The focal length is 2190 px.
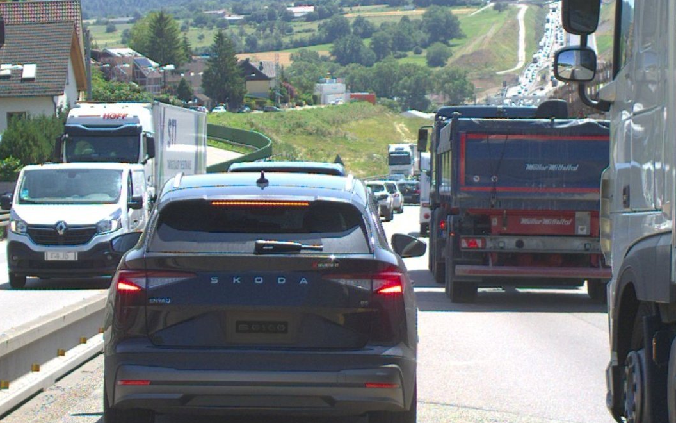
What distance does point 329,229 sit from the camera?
1194 cm

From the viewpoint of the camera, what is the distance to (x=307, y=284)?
38.7 feet

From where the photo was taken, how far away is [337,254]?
1181 centimetres

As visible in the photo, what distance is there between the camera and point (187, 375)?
1171 centimetres

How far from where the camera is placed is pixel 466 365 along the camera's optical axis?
19181mm

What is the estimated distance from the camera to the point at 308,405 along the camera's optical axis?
11.8 meters

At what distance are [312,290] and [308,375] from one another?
0.46 meters

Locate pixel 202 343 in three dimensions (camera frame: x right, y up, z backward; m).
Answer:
(-0.73, -0.71, -11.78)

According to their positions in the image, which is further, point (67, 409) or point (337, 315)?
point (67, 409)

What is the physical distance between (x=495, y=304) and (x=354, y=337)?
17417 millimetres

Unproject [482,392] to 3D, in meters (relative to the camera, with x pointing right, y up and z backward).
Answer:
(1.10, -1.37, -16.70)

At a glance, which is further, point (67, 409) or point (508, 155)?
point (508, 155)

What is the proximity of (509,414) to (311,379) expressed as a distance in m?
3.55

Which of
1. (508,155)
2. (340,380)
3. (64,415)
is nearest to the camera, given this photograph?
(340,380)

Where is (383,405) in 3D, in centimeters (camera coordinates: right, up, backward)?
(24, -103, -1172)

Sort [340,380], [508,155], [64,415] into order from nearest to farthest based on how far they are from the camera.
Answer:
1. [340,380]
2. [64,415]
3. [508,155]

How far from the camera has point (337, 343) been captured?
38.7 ft

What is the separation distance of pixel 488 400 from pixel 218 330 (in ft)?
15.2

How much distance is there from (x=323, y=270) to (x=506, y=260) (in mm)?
18173

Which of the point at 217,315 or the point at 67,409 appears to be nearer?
the point at 217,315

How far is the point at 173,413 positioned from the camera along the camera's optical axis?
11890 mm

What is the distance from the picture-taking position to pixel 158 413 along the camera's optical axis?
1187 centimetres

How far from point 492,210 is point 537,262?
1369 mm
